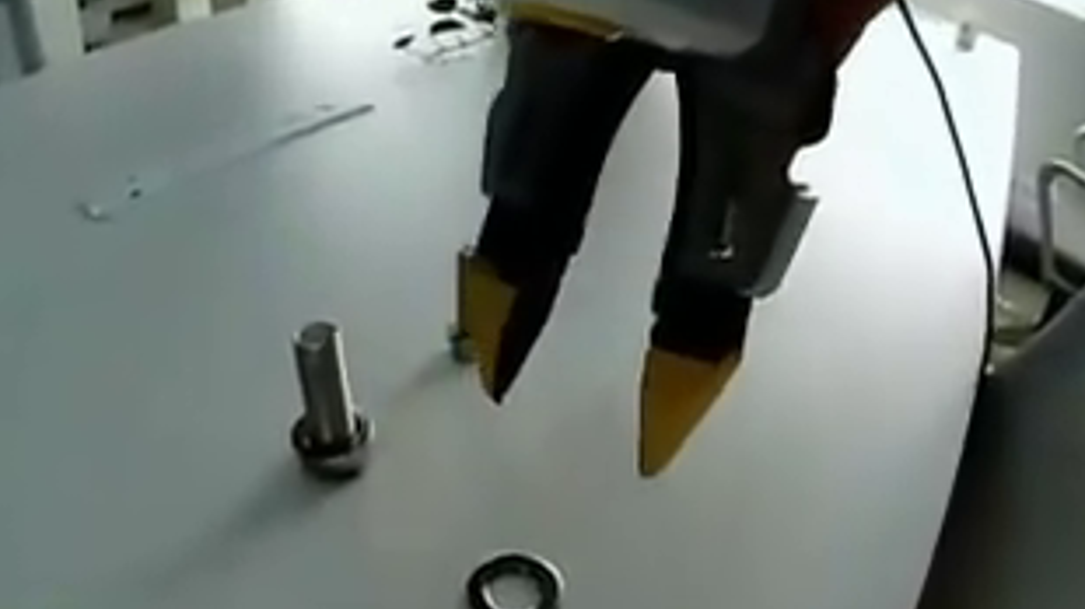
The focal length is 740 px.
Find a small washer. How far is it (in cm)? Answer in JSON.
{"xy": [530, 568], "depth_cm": 27.5}
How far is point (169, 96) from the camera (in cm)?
73.8
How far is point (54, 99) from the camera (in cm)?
76.2
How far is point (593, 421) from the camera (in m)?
0.346
